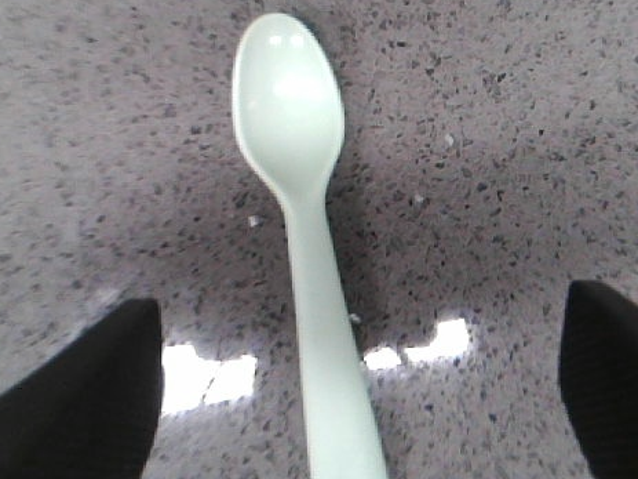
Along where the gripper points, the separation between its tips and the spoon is 3.5 in.
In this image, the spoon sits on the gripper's left.
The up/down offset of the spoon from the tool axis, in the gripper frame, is 0.5 in up.
